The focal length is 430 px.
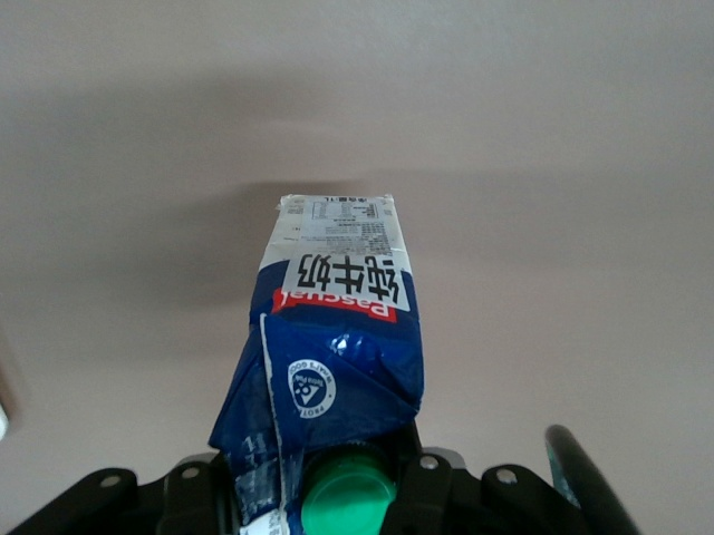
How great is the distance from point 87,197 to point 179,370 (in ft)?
0.618

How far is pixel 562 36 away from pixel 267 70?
0.228 m

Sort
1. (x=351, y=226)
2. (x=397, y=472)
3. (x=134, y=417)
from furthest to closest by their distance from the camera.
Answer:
(x=134, y=417), (x=351, y=226), (x=397, y=472)

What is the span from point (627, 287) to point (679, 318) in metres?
0.085

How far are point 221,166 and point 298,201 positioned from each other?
0.113m

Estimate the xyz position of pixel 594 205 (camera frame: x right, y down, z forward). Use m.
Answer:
(0.217, -0.059, 0.397)

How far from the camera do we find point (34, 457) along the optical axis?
475 mm

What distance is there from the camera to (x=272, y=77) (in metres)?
0.326

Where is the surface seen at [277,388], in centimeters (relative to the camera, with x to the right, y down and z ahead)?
(-2.5, 3.6, 12.8)

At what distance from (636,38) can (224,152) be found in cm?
33.7

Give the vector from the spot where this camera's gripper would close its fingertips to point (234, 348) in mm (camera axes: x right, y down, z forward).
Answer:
(-115, 20, 270)

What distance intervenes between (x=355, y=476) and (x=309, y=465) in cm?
1.4

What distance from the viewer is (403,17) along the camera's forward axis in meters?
0.315

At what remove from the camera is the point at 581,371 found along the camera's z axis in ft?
1.603

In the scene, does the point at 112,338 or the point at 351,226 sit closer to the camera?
the point at 351,226

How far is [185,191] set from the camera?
35.8cm

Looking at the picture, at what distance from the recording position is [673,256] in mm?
430

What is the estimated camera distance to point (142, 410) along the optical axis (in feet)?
1.507

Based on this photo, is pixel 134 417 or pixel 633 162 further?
pixel 134 417

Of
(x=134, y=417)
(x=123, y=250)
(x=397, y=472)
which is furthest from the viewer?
(x=134, y=417)

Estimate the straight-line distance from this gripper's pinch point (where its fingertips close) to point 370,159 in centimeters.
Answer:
24.8

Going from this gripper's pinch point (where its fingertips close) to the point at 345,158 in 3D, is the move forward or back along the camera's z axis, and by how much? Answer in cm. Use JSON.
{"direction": "forward", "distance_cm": 19.4}

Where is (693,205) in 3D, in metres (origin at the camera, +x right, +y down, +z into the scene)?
(0.317, -0.060, 0.406)

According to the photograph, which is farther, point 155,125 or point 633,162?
point 633,162

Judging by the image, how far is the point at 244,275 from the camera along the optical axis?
0.399 meters

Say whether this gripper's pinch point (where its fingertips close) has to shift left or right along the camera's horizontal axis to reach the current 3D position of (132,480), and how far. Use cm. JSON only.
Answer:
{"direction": "left", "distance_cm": 4.6}

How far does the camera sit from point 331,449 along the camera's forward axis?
0.416ft
